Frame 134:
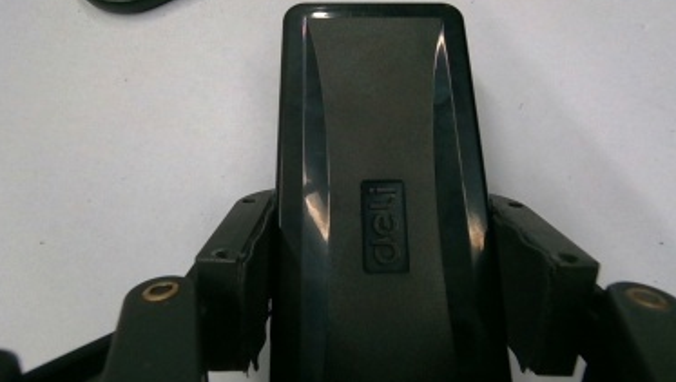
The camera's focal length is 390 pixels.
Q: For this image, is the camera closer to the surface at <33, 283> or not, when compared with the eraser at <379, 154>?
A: no
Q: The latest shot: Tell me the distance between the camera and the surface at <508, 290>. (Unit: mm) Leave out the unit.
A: 75
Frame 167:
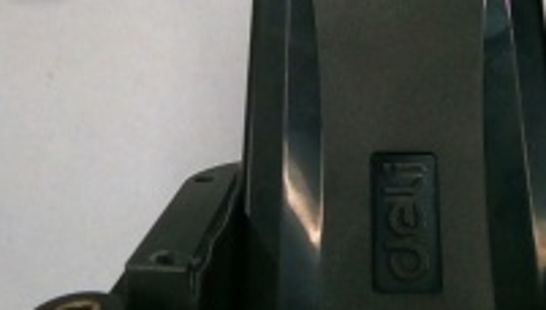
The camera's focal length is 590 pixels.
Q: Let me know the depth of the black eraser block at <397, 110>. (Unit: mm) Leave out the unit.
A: 82
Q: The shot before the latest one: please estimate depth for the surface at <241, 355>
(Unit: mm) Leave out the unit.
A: 67
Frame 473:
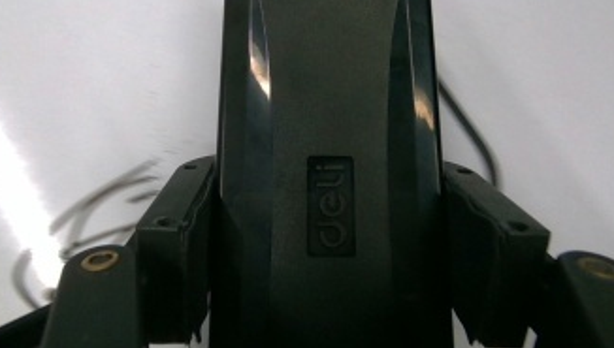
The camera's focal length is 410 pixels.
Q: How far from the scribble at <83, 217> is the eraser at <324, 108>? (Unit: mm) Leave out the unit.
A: 72
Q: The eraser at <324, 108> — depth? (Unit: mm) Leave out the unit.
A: 81
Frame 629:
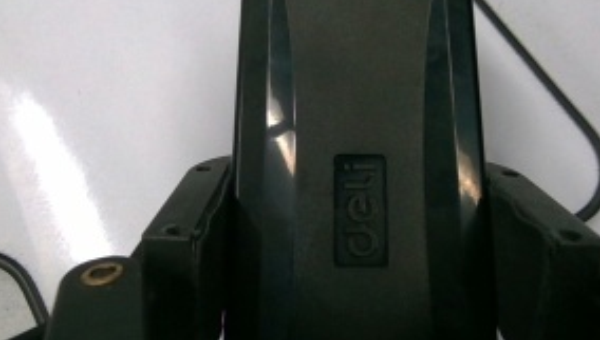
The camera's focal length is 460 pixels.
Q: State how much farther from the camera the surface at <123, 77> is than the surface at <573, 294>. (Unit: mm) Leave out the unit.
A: 81
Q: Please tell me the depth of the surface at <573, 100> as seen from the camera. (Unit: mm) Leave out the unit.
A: 139
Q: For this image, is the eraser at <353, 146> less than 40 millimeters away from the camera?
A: no
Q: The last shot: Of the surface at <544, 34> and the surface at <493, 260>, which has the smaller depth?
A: surface at <493, 260>
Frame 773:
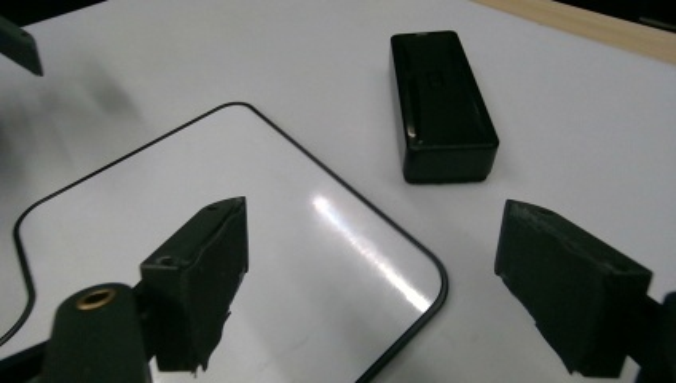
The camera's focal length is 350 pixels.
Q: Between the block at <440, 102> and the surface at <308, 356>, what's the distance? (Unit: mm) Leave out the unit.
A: 151
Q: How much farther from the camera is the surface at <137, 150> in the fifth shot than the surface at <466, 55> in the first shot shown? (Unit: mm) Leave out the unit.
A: 148
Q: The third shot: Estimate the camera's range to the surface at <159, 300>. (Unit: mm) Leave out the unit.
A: 63
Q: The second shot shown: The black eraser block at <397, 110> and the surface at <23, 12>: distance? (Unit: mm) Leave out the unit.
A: 118
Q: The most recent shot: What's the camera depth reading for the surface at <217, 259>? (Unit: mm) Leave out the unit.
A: 77
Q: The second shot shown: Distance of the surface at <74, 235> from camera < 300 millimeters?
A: yes
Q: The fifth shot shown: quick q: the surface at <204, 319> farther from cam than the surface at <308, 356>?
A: no
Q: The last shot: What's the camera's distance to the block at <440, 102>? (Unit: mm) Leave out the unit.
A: 200
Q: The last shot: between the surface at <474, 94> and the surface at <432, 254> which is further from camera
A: surface at <474, 94>
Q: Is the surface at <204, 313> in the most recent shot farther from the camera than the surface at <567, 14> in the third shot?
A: no
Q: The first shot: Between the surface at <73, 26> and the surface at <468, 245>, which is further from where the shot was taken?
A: surface at <73, 26>
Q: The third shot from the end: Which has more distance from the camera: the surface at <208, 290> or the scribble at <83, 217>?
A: scribble at <83, 217>
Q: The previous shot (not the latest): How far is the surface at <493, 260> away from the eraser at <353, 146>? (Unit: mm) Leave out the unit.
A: 30
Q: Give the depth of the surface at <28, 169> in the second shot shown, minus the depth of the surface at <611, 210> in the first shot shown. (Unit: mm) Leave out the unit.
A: 28
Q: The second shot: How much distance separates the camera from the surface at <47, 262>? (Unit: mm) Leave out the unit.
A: 136
